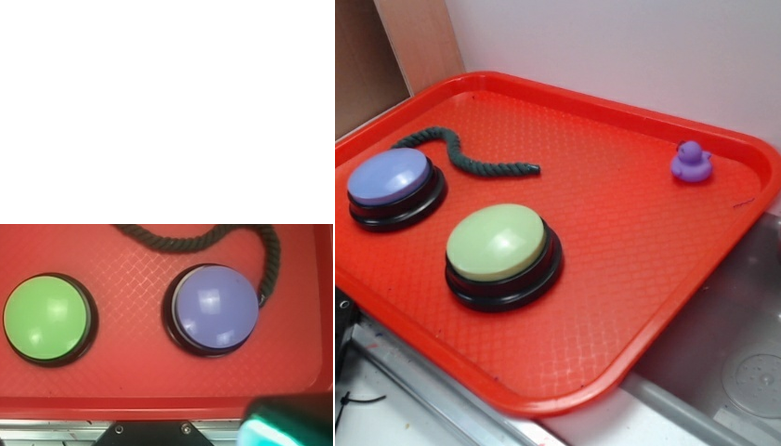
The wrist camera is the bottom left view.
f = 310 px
Input: I'm about to grab the purple button seen at (215, 308). How wide is it? Answer in centimeters. Use a full sentence.
Output: The width across the purple button seen at (215, 308) works out to 7.4 cm.
Input: I want to know how far the red tray seen at (124, 386) is from the green button seen at (47, 318). Answer in centimeters. Use a full sentence.
Output: The red tray seen at (124, 386) and the green button seen at (47, 318) are 9.4 cm apart.
Input: depth of the green button seen at (47, 318)
Answer in centimeters. Use a full sentence.
Output: The green button seen at (47, 318) is at a depth of 25.6 cm.
Input: Guess how far the red tray seen at (124, 386) is from the lens. Answer in centimeters. Use a full sentence.
Output: Relative to the camera, the red tray seen at (124, 386) sits at a depth of 28.7 cm.
